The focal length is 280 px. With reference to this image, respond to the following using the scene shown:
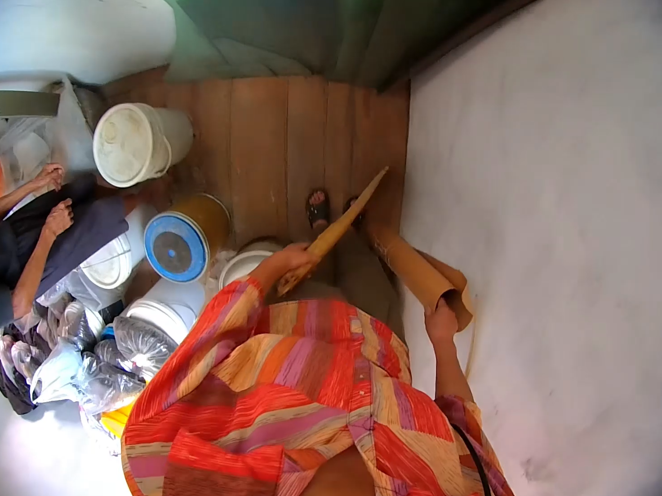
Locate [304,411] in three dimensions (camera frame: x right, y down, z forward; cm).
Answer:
(-2.3, 14.2, 20.9)

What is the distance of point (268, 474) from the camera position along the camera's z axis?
0.427ft

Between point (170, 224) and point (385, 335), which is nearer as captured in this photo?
point (385, 335)

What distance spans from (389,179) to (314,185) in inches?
12.99

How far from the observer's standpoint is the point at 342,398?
23.8 cm

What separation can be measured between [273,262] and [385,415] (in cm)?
38.1

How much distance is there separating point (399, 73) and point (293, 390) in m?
1.010

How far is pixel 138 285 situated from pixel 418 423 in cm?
168.7

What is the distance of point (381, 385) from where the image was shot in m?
0.286

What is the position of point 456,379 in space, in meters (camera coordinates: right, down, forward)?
(0.245, 0.257, 0.453)

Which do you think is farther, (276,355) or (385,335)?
(385,335)

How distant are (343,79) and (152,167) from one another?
0.809 m

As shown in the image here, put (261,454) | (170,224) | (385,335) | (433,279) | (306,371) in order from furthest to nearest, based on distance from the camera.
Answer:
(170,224)
(433,279)
(385,335)
(306,371)
(261,454)

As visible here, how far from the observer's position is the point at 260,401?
0.653 feet

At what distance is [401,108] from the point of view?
1.066 meters

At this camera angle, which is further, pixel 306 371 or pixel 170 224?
pixel 170 224

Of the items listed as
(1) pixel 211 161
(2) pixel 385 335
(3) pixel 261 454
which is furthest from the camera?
(1) pixel 211 161

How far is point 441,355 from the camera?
19.95 inches

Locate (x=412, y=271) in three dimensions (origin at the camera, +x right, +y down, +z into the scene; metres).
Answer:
(0.238, 0.069, 0.782)

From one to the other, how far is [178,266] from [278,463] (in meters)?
1.038

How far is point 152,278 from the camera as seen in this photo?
1.351 m

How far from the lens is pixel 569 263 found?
0.334 metres

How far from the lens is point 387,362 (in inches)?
17.44
